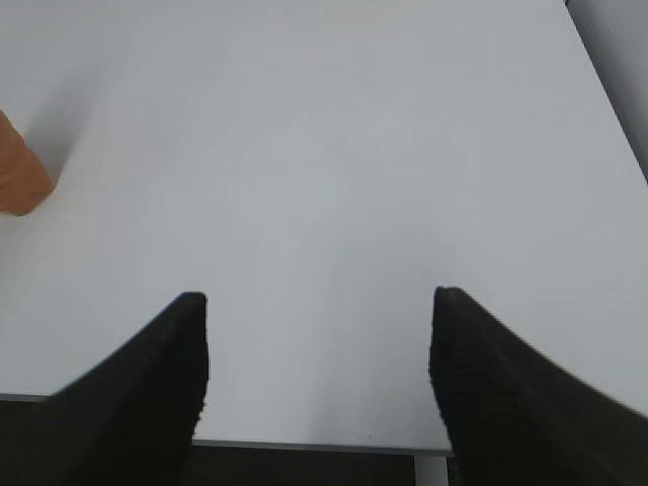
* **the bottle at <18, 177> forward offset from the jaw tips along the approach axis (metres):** 0.314
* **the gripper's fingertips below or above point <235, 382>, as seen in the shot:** above
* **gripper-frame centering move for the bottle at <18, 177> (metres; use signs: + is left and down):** 0.253, 0.067
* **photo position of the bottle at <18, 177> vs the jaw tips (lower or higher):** higher
